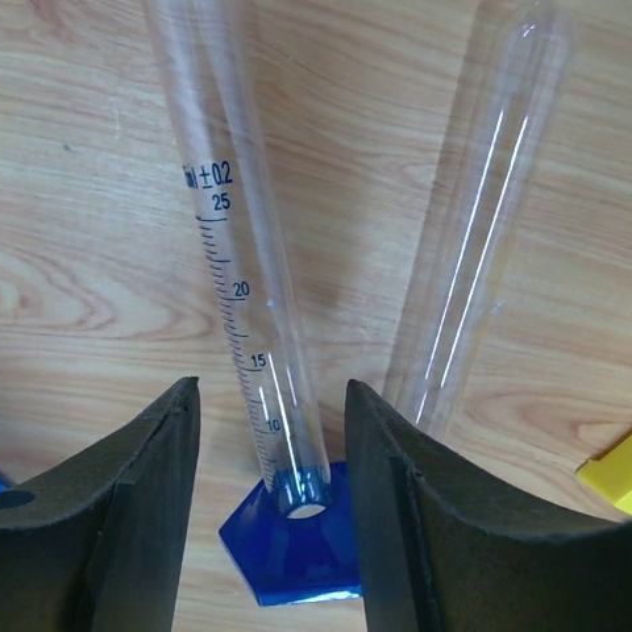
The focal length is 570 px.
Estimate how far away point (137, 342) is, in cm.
17.7
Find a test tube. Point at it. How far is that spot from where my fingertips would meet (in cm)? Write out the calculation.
Where the fingertips would meet: at (270, 388), depth ≈ 14.9 cm
Test tube: at (279, 374), depth ≈ 14.7 cm
Forward = object depth - fingertip depth = 14.7 - 14.9 = -0.2 cm
Right of the fingertips ≈ 0.2 cm
Down from the fingertips ≈ -0.4 cm
Straight-line distance = √(forward² + right² + down²) = √((-0.2)² + 0.2² + (-0.4)²) = 0.5 cm
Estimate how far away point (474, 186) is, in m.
0.148
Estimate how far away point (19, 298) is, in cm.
17.0
